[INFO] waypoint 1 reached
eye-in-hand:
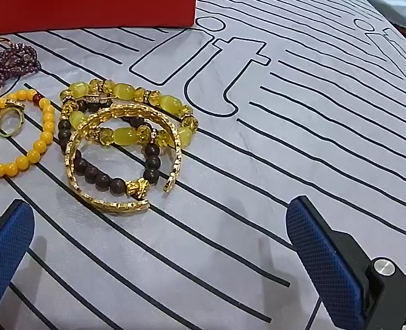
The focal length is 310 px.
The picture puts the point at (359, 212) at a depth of 15.5 cm.
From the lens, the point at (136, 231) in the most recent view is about 14.1 cm away.
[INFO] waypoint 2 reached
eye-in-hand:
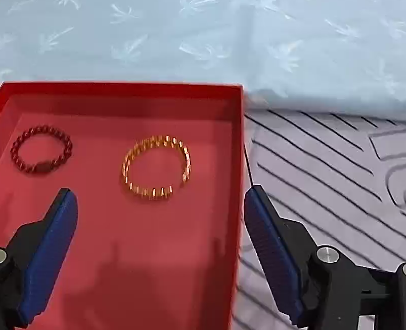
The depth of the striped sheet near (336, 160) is 26.5 cm.
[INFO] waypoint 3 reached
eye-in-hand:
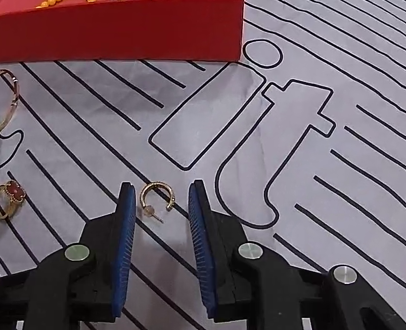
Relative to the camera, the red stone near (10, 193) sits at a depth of 14.8 cm.
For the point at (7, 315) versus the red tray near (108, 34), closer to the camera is the point at (7, 315).
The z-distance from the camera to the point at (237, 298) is 7.4 cm.
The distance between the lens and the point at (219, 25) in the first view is 24.9 cm.
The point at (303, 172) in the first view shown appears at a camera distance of 16.9 cm.
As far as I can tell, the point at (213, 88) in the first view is 20.2 cm from the camera.
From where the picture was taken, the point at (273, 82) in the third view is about 18.2 cm away.
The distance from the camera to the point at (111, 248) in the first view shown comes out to 13.4 cm.
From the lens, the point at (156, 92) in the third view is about 18.2 cm away.
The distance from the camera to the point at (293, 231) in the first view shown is 12.0 cm.
